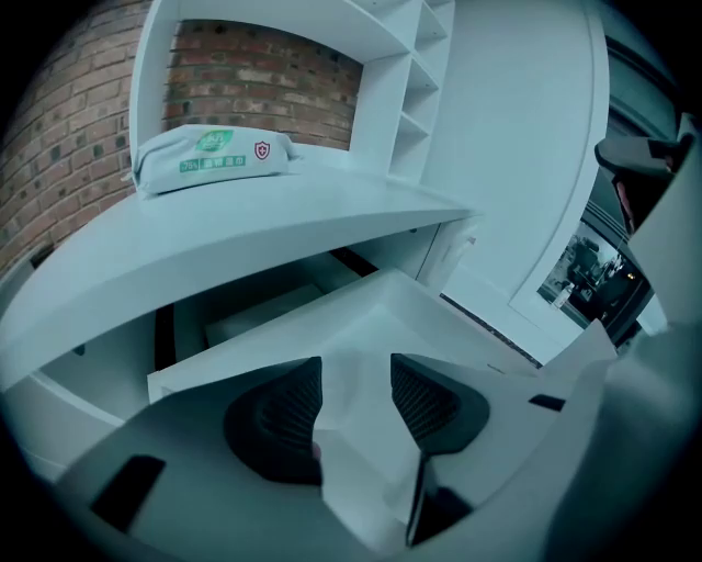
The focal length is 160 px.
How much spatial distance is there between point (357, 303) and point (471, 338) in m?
0.17

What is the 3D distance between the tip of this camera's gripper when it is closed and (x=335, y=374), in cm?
10.8

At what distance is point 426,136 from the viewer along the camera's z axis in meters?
0.58

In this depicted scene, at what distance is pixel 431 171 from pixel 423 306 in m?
1.01

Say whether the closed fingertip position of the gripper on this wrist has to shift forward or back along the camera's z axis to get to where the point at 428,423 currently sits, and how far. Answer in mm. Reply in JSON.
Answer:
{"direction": "back", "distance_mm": 52}

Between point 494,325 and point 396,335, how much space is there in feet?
3.62

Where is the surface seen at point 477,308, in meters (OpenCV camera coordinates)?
(0.830, 0.200, 0.940)

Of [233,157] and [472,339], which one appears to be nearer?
[233,157]

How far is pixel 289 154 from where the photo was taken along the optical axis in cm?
17.6

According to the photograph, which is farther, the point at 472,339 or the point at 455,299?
the point at 455,299

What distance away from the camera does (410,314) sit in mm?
249

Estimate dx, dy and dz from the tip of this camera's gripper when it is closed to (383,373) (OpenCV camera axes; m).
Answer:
(0.032, 0.071, 0.088)

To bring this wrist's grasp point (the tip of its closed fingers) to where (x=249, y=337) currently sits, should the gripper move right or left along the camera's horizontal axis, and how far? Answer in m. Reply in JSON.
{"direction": "left", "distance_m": 0.107}

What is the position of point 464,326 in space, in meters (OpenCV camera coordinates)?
(0.147, 0.063, 0.190)

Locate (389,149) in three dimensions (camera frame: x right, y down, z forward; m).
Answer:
(0.131, -0.456, 0.491)

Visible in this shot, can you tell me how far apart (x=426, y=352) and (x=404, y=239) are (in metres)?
0.18

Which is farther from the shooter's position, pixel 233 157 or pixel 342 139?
pixel 342 139

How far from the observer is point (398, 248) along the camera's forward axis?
27.2 cm

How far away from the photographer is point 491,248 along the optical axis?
78.1 centimetres

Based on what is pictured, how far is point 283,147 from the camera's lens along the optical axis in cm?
15.9

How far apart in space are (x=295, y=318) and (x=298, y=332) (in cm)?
2.1

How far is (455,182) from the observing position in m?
0.79

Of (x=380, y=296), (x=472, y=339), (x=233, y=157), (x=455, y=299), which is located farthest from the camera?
(x=455, y=299)

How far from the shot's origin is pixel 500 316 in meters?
0.84

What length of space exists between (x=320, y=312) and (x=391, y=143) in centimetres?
61.2

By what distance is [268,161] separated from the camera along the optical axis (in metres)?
0.15

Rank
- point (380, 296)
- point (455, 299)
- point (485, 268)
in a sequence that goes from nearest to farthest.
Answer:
1. point (380, 296)
2. point (485, 268)
3. point (455, 299)
